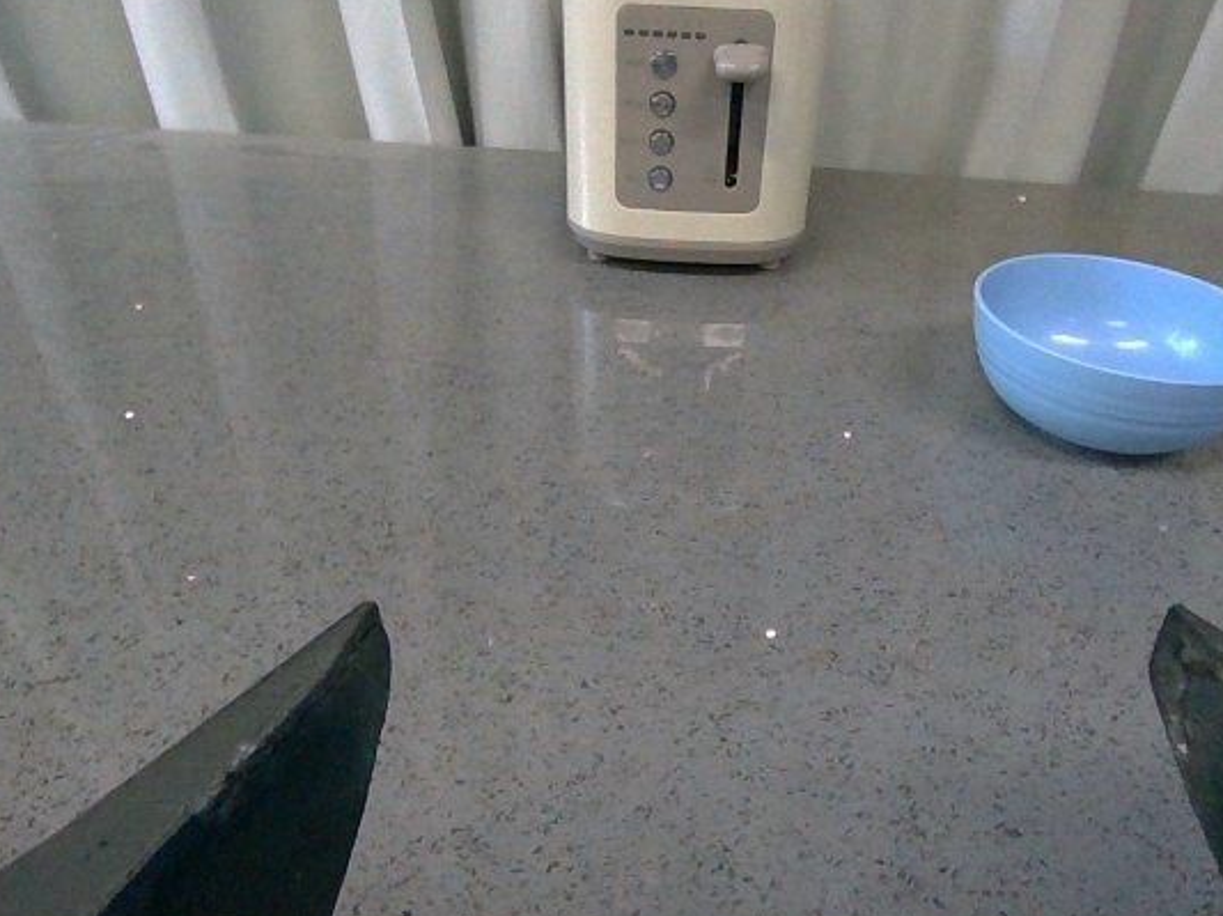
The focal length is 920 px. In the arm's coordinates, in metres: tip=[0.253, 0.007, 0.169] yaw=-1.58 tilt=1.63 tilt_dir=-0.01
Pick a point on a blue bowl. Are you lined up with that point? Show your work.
Blue bowl: at (1102, 391)
Spot straight below the gripper: below the picture
Error right in the picture ~ 0.168 m
Error up in the picture ~ 0.261 m
Picture right, in the arm's axes = (cos(yaw), sin(yaw)) = (cos(-1.58), sin(-1.58)) = (-0.009, -1.000)
Picture up, in the arm's axes = (-sin(yaw), cos(yaw)) = (1.000, -0.009)
Move = error right * picture right + error up * picture up = 0.168 * (-0.009, -1.000) + 0.261 * (1.000, -0.009) = (0.259, -0.170) m
Target = tip + move = (0.253, 0.007) + (0.259, -0.170) = (0.512, -0.163) m
Length of the move = sqrt(0.259**2 + (-0.170)**2) = 0.310 m
Lined up (within 0.02 m)? 0.310 >= 0.02, so no
